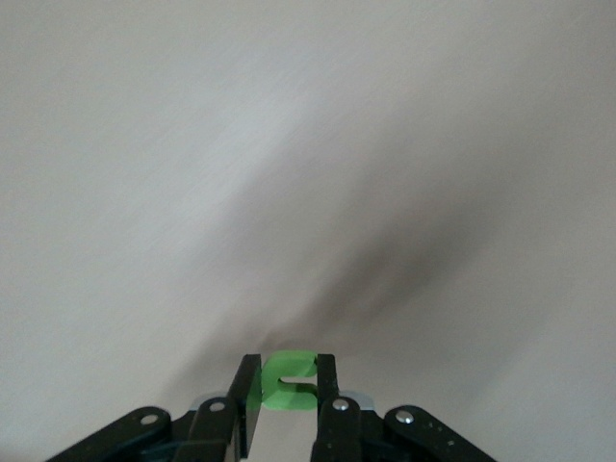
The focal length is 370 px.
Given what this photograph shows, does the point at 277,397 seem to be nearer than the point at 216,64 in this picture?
Yes

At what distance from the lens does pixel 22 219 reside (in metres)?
0.176

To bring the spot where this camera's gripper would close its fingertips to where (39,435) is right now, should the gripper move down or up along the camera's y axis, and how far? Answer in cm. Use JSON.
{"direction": "down", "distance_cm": 4.0}

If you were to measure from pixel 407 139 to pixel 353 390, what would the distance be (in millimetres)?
127

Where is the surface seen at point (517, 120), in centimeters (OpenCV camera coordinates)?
(9.9, -5.5, 17.8)

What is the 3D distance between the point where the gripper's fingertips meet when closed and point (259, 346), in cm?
2.8

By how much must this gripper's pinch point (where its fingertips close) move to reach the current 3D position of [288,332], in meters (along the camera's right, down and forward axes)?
(-0.001, -0.014, 0.022)

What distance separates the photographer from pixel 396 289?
18.5 centimetres

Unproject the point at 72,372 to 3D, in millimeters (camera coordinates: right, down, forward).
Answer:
(-119, 69, 185)

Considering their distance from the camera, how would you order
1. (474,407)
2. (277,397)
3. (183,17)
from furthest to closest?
1. (474,407)
2. (183,17)
3. (277,397)

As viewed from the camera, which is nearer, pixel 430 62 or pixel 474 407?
pixel 430 62

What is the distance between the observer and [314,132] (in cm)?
17.5

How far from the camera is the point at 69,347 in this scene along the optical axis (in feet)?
0.602

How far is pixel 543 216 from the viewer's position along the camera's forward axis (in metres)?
0.184

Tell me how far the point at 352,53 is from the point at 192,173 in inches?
3.67

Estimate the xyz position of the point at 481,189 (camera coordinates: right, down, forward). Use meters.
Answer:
(0.083, -0.022, 0.181)

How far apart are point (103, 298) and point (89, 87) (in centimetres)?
10.0

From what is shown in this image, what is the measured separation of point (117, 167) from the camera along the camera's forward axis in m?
0.174

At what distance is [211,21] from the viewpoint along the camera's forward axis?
0.552 feet

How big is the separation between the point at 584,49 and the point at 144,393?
0.893 ft

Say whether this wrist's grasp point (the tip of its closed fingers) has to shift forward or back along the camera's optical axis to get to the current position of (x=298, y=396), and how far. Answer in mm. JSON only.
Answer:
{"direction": "back", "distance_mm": 22}

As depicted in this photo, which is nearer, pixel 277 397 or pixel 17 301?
pixel 277 397

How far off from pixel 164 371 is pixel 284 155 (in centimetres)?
12.3

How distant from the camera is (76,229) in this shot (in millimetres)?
177

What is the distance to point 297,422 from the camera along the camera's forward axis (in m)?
0.191

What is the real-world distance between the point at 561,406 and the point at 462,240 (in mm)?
106

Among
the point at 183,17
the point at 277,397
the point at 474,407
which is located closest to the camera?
the point at 277,397
